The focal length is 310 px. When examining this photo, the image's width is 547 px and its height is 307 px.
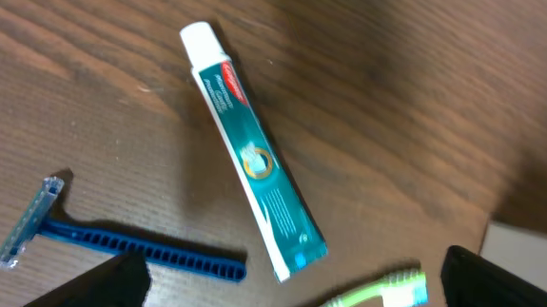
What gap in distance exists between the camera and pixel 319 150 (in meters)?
0.187

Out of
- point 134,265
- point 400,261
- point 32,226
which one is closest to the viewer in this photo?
point 134,265

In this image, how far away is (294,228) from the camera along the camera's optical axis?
0.172m

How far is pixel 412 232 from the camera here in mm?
195

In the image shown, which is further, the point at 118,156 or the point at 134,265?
the point at 118,156

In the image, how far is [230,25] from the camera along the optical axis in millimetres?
181

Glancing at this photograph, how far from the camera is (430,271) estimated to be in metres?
0.197

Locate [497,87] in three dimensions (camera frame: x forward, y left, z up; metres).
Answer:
(0.206, -0.155, 0.046)

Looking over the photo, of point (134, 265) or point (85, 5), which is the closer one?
point (134, 265)

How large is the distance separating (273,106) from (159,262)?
106mm

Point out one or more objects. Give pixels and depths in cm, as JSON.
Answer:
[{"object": "green toothbrush", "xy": [399, 293], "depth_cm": 18.4}, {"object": "white cap", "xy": [203, 45], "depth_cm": 15.9}, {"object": "blue plastic razor", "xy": [125, 241], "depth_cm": 16.6}]

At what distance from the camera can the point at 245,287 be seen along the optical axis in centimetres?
18.0

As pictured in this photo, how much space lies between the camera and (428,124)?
198mm

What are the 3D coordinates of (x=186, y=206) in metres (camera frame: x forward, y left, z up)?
(0.176, 0.049, -0.030)

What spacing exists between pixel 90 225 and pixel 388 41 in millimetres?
206

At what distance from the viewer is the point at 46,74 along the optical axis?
16.7 cm

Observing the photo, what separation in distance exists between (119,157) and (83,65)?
5.3 cm

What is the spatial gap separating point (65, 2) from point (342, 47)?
0.515 feet
